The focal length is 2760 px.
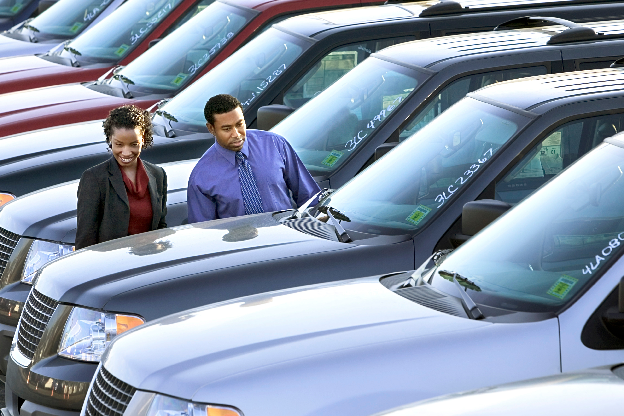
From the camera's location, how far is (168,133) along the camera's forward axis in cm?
1645

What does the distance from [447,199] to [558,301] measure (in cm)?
263

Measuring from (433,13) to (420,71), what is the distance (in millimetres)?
2750

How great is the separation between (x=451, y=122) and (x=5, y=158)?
17.8 ft

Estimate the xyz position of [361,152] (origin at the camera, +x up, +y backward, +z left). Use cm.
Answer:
(28, -1359, -25)

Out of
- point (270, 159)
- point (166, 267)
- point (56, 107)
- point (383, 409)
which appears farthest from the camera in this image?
point (56, 107)

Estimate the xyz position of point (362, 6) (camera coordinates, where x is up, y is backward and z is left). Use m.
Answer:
(1.31, -17.90, -0.33)

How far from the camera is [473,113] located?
1181 centimetres

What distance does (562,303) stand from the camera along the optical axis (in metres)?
8.66

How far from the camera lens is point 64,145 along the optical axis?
55.0 feet

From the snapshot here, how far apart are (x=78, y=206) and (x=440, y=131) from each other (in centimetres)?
215

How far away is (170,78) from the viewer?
1865cm

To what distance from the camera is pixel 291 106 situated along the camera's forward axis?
52.8ft

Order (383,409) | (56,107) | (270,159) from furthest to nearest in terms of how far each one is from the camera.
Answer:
(56,107)
(270,159)
(383,409)

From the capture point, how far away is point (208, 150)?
13906mm

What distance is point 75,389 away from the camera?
10821 millimetres

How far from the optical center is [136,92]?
18.7 meters

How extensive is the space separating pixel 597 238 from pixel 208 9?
10.2 m

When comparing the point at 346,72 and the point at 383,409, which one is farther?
the point at 346,72

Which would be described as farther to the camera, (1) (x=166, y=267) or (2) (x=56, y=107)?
(2) (x=56, y=107)

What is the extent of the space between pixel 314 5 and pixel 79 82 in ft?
10.6

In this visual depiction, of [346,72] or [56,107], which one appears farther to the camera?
[56,107]

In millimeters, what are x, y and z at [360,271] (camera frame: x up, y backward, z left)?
(-253, -11007, -195)
